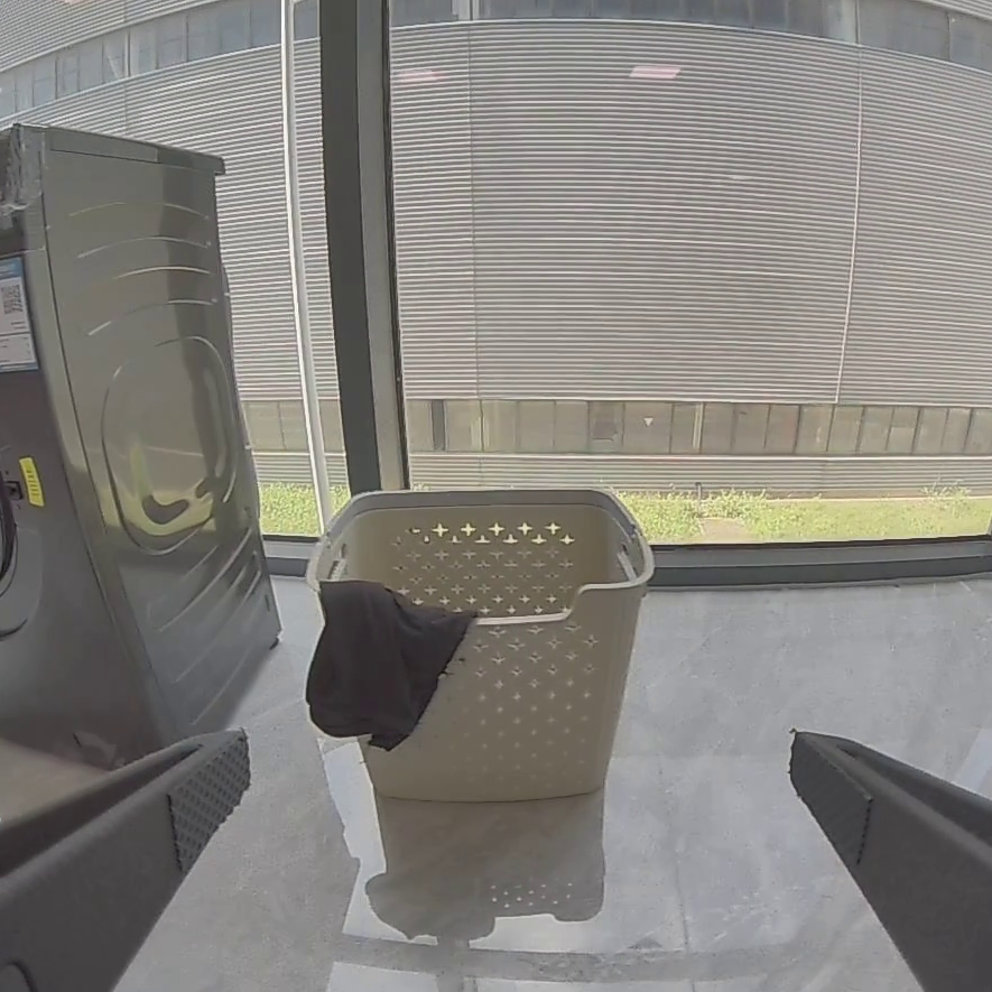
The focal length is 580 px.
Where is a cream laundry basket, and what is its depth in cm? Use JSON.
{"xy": [552, 568], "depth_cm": 84.2}
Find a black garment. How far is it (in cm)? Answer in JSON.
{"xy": [380, 658], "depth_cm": 54.8}
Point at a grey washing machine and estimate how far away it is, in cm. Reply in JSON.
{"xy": [14, 330], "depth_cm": 46.1}
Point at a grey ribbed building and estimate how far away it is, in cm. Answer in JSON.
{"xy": [723, 12], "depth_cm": 84.4}
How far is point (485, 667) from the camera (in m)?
0.608
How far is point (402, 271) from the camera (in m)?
1.040
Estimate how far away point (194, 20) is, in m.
0.901
